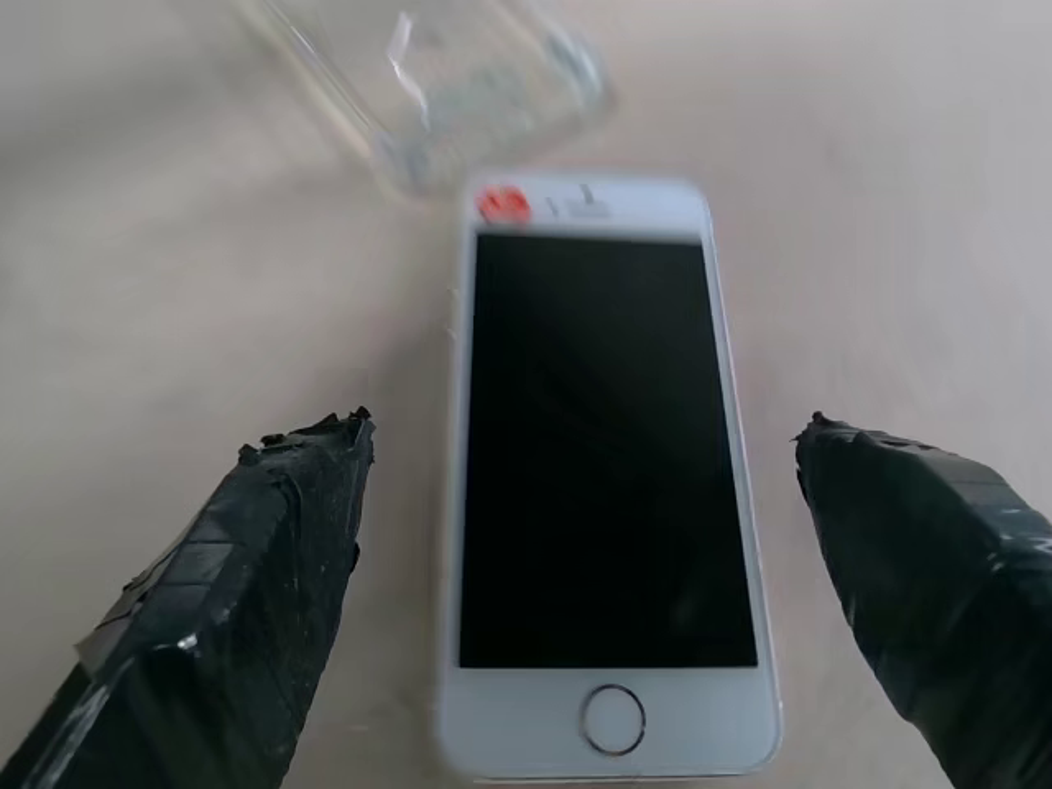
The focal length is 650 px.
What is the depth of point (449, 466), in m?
0.11
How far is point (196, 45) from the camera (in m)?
0.16
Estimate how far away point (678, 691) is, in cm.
9.4
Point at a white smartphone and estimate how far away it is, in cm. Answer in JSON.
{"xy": [589, 658], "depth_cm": 9.5}
